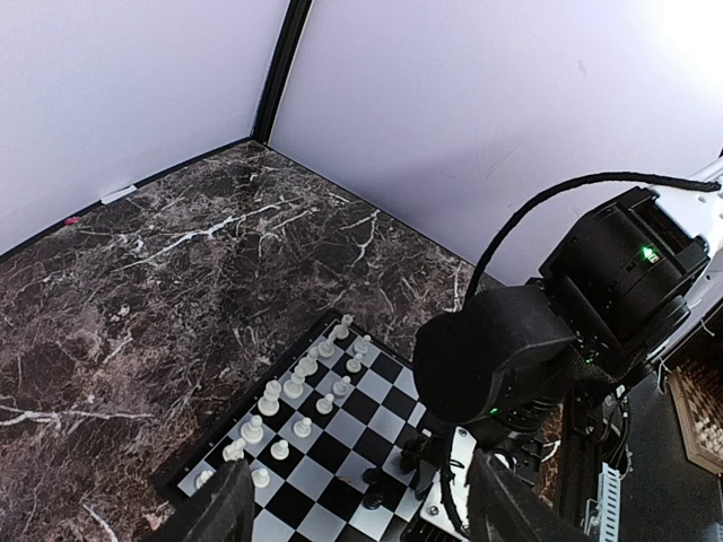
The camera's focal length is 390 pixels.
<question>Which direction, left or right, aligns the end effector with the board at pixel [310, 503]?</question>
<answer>Confirmed: left.</answer>
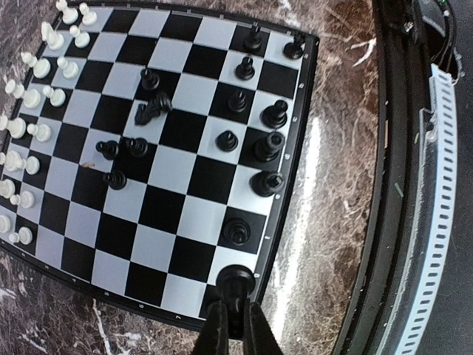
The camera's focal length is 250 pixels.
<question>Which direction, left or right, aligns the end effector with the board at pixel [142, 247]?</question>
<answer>Confirmed: left.</answer>
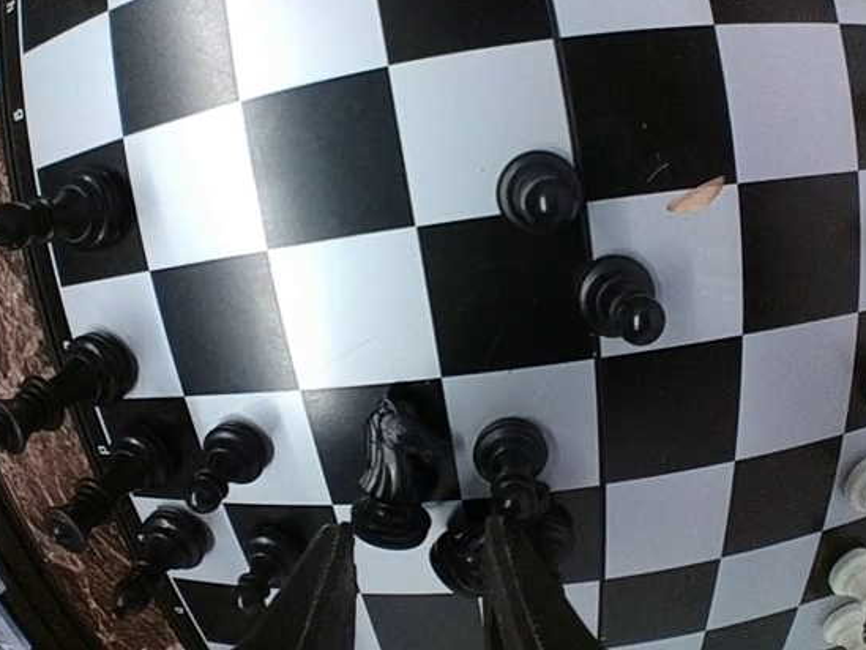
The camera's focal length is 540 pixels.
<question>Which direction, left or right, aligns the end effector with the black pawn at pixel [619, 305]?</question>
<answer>Confirmed: right.</answer>
